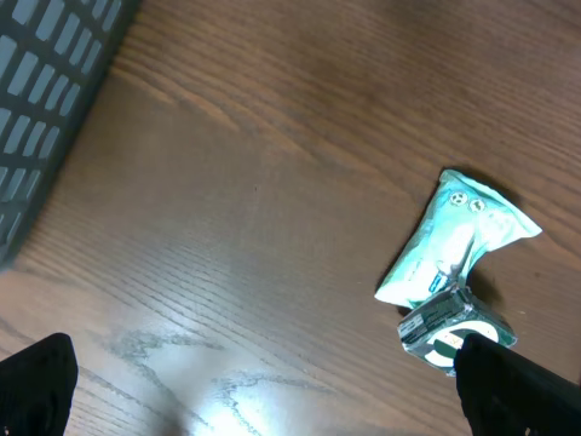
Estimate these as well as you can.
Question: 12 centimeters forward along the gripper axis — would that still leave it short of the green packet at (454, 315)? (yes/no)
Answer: yes

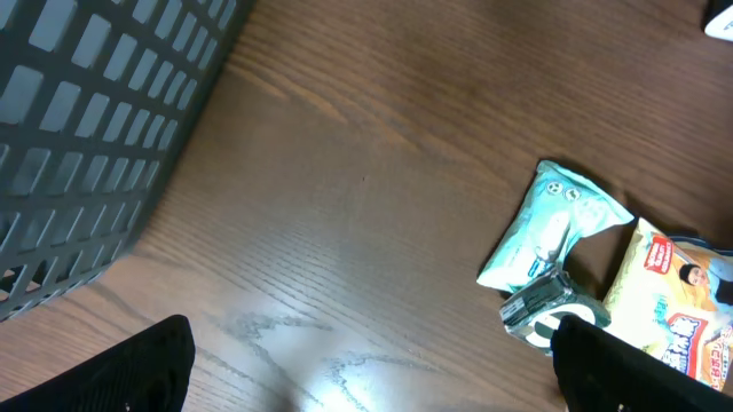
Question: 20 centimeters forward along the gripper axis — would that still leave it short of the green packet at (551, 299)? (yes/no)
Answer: no

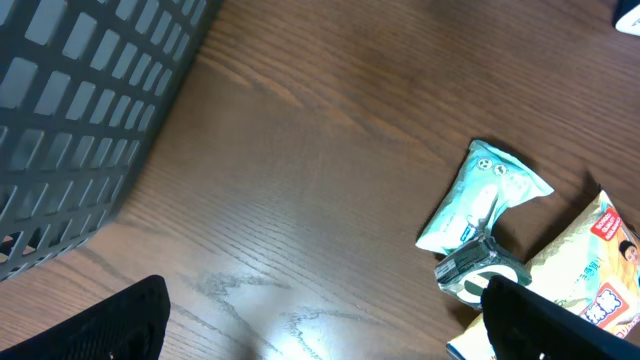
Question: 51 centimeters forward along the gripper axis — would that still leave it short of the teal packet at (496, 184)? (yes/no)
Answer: no

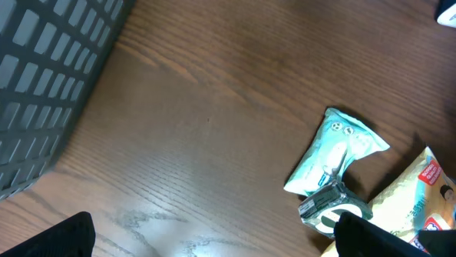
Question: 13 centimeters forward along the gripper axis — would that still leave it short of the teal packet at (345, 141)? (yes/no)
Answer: yes

